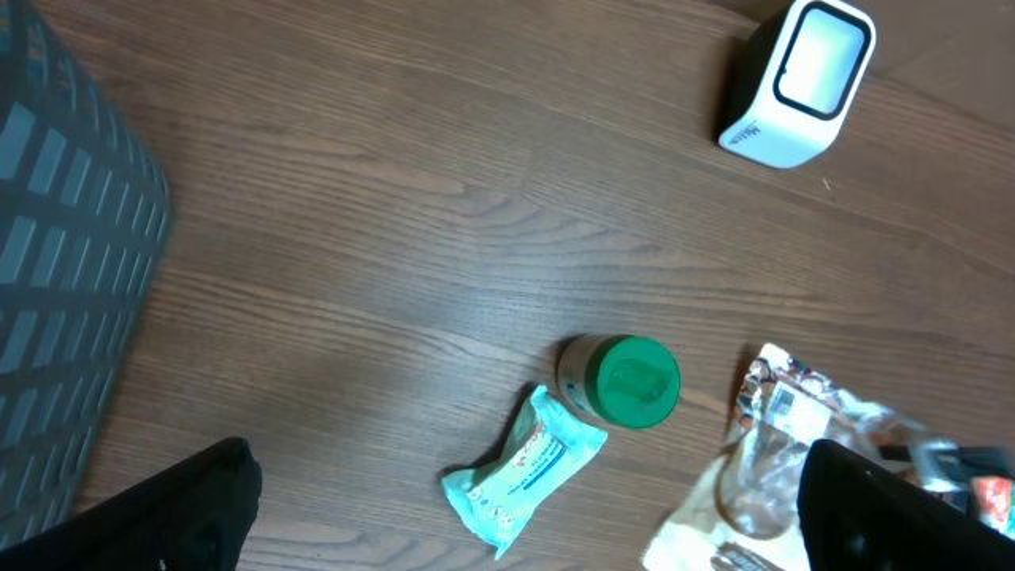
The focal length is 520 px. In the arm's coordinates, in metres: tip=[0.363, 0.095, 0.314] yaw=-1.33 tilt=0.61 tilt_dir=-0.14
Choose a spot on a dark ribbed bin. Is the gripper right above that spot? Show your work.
Dark ribbed bin: pixel (64, 270)
Spot straight below the gripper: (403, 369)
Error right in the image ≈ -0.170 m
Error up in the image ≈ 0.054 m
Image right, in the arm's axes = (cos(yaw), sin(yaw)) = (cos(-1.33), sin(-1.33)) = (0.238, -0.971)
Image up, in the arm's axes = (-sin(yaw), cos(yaw)) = (0.971, 0.238)
Move = error right * image right + error up * image up = -0.170 * (0.238, -0.971) + 0.054 * (0.971, 0.238) = (0.012, 0.178) m
Target = tip + move = (0.363, 0.095) + (0.012, 0.178) = (0.375, 0.273) m
Distance to move = sqrt(0.012^2 + 0.178^2) = 0.178 m
Lined up (within 0.02 m)? 0.178 >= 0.02, so no
